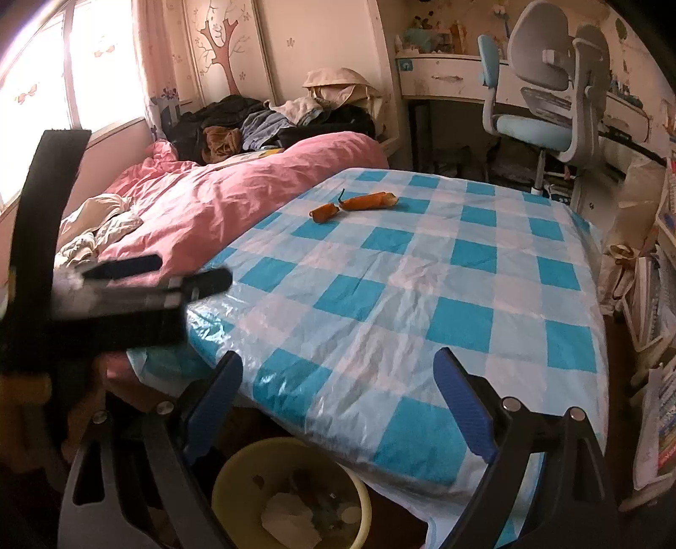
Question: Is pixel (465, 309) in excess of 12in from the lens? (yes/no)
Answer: no

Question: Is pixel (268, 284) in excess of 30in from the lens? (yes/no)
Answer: no

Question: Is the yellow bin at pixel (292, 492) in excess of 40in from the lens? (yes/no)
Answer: no

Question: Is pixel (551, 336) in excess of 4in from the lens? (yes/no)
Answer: yes

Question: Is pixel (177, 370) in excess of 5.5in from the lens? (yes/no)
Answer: yes

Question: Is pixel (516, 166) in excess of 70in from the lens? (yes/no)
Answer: no

